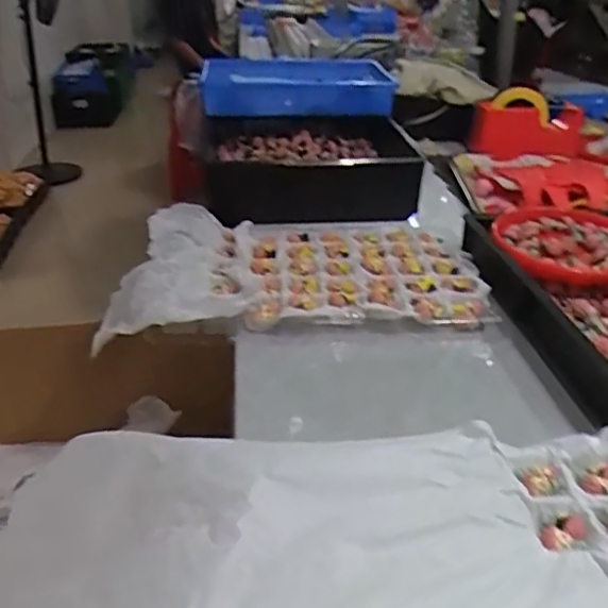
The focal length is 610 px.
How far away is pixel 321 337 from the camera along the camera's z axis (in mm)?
669

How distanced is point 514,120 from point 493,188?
10.14 inches

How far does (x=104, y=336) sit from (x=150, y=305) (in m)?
0.08

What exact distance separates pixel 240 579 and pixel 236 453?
0.365ft

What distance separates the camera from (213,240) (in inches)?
32.45

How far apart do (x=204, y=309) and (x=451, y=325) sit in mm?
273

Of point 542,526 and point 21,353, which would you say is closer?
point 542,526

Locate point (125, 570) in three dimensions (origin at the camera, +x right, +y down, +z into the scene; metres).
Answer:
(-0.117, 0.175, 0.401)

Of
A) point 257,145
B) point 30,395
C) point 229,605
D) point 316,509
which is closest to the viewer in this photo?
point 229,605

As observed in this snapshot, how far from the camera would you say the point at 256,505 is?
416 millimetres

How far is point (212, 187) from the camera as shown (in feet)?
2.93

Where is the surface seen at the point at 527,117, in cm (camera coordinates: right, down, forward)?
(45.4, -37.8, 123.6)

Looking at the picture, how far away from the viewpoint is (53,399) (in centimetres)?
86.4

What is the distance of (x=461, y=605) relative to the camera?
0.36 metres

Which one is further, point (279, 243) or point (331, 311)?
point (279, 243)

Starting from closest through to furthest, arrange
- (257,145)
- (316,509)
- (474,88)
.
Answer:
(316,509) < (257,145) < (474,88)

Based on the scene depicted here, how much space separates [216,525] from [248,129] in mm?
929

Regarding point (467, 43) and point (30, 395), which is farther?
point (467, 43)

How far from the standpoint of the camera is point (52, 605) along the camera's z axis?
395mm

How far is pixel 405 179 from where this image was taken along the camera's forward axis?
3.079 ft

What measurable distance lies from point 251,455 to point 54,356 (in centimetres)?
46.6

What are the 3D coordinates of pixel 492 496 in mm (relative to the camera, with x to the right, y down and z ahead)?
(136, 139, 439)

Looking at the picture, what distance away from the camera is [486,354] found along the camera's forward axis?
65.9 centimetres
